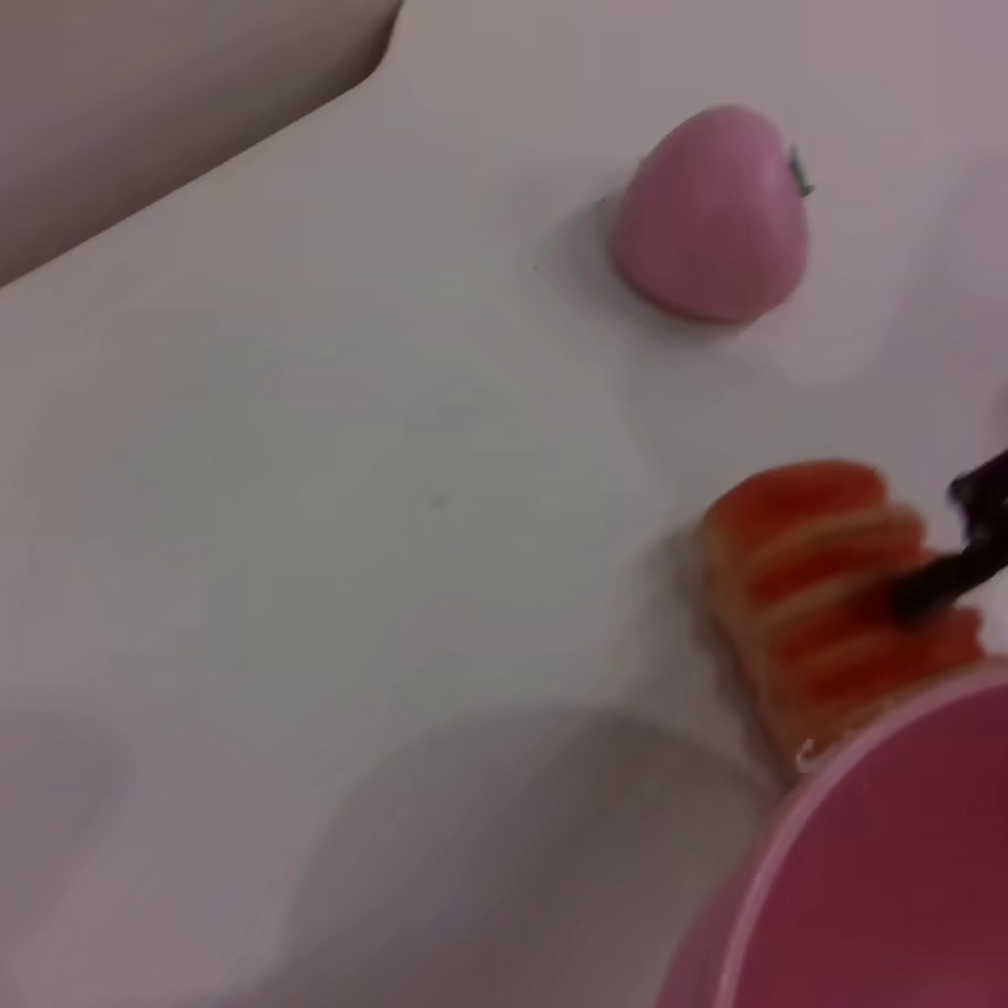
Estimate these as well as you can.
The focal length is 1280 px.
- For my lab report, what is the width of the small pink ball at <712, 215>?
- 6.1 cm
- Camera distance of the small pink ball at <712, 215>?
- 39.1 cm
